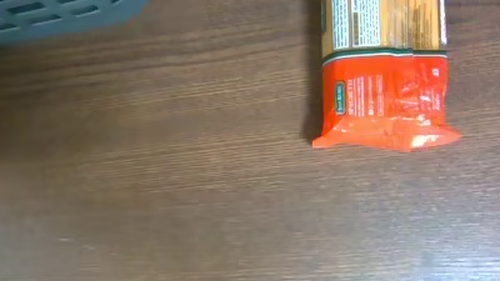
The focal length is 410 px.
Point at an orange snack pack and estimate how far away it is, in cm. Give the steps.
Pixel: (383, 20)
Edges: (323, 51), (444, 51)
Size in pixels = 444 - 323 = 121 px
True size ~ 8.4 cm
Distance from the camera = focal length * true size / size in pixels = 410 * 8.4 / 121 = 28.5 cm
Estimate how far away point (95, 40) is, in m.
0.36
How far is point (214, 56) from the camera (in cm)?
33.9
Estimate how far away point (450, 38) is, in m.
0.31
